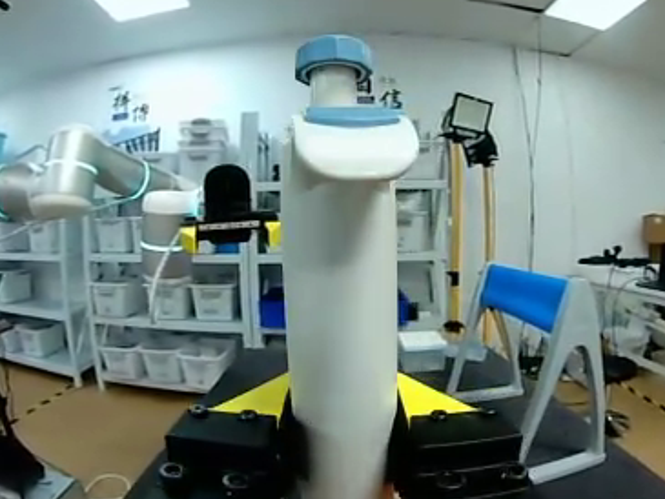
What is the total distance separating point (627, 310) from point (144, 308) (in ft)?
12.473

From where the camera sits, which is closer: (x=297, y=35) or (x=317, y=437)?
(x=317, y=437)

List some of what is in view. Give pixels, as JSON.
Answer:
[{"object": "pipette", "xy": [345, 232]}]

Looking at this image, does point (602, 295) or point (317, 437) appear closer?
point (317, 437)

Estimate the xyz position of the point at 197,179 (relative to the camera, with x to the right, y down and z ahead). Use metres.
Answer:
(-0.841, -0.431, 2.264)

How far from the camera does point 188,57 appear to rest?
269.3cm

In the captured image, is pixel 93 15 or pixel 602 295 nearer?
pixel 93 15

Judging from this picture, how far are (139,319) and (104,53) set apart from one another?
7.399ft

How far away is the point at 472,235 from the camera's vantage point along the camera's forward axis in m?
2.646

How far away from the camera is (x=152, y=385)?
7.388ft

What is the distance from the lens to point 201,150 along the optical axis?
7.301 ft

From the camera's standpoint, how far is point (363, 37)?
2.664 metres

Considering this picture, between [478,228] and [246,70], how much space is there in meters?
2.117

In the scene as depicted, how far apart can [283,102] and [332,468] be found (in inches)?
112.97

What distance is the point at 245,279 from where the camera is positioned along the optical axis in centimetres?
220.9

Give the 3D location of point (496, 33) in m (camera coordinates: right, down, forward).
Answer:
(1.278, -1.696, 2.480)

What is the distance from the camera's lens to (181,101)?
106.44 inches

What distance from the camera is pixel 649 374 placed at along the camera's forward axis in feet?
6.611
